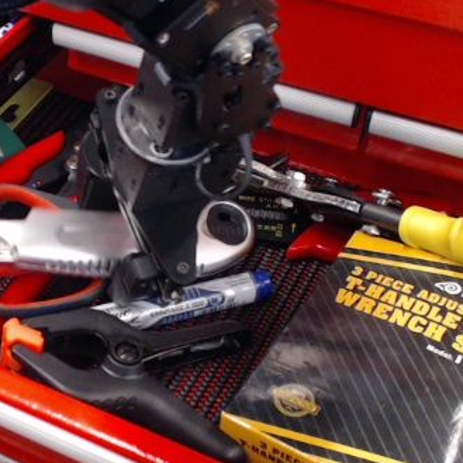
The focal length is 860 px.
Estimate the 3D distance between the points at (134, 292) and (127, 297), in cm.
1.2
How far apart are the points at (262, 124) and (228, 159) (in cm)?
2.8
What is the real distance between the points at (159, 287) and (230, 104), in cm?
9.9
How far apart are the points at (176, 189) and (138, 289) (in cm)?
4.6
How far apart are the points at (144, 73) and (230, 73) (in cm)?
4.6
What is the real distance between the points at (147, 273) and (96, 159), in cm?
6.2
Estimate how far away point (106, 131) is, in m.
0.378
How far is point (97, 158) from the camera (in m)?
0.392
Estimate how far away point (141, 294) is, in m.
0.368
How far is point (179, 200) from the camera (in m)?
0.362
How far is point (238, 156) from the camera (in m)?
0.346
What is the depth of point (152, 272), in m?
0.366
